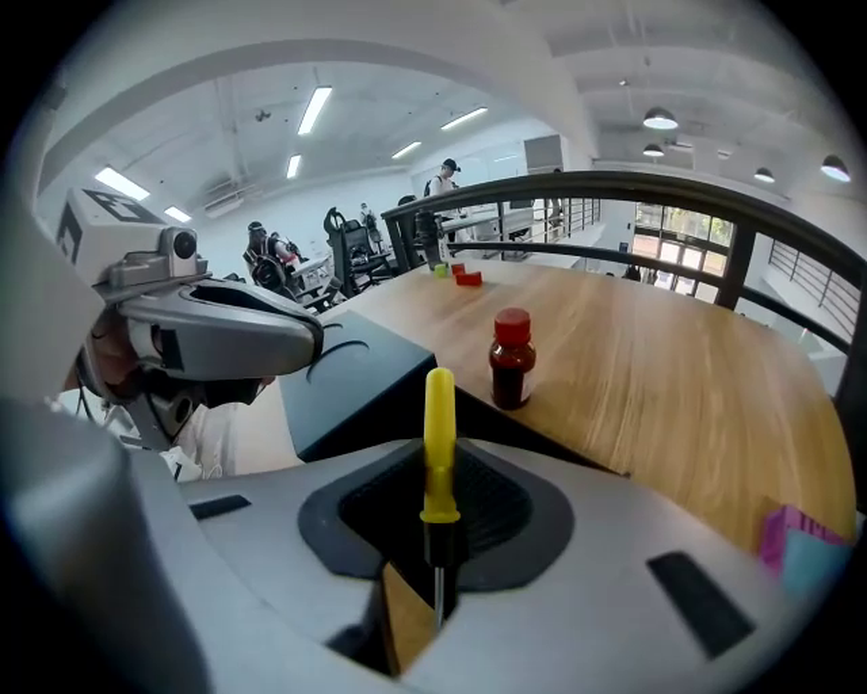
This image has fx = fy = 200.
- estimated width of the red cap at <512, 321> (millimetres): 29
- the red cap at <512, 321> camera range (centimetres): 16
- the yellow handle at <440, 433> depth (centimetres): 11
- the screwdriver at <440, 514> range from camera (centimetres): 9
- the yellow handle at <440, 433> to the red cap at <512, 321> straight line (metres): 0.10
